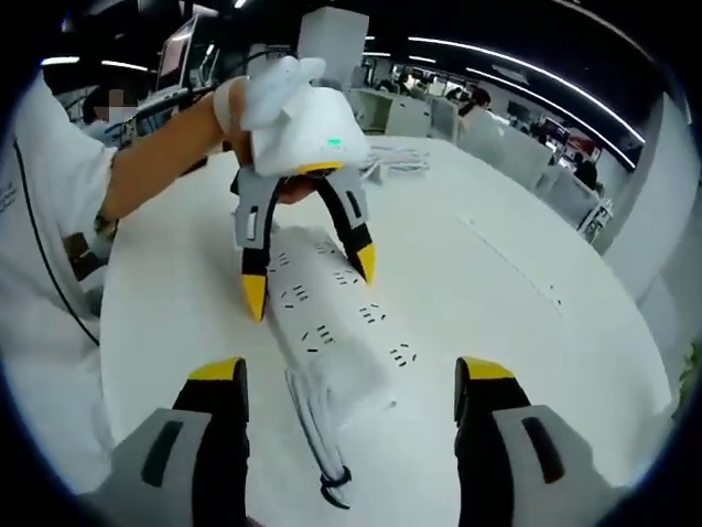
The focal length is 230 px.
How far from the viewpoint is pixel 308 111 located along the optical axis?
0.106 meters

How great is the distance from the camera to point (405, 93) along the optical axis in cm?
322.4

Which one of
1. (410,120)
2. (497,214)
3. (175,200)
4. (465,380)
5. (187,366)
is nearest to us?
(465,380)

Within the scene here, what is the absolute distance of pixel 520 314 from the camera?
249 millimetres

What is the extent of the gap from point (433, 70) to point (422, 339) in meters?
5.317

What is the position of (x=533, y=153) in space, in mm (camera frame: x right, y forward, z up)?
(811, 707, 484)

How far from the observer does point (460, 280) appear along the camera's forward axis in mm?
278

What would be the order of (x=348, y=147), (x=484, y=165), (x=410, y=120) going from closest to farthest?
1. (x=348, y=147)
2. (x=484, y=165)
3. (x=410, y=120)

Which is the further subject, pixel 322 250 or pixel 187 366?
pixel 322 250

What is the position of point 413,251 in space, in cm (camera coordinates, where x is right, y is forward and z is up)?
(8.4, 30.4, 1.5)

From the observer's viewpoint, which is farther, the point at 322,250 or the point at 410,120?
the point at 410,120

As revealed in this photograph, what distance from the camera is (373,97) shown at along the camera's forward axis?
2.666 metres

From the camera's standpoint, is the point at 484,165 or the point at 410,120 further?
the point at 410,120

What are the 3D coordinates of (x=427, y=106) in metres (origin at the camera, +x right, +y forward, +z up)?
(0.876, 2.136, 1.808)

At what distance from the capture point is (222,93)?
147mm

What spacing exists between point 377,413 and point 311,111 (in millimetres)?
214

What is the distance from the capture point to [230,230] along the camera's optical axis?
0.926ft

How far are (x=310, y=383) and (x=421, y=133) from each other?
2.843 metres

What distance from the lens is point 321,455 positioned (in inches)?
5.03

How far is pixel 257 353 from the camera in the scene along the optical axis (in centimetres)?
18.0

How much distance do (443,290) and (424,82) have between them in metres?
5.095

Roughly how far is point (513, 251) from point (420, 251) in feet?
0.676

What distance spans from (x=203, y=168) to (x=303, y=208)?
30.2 centimetres
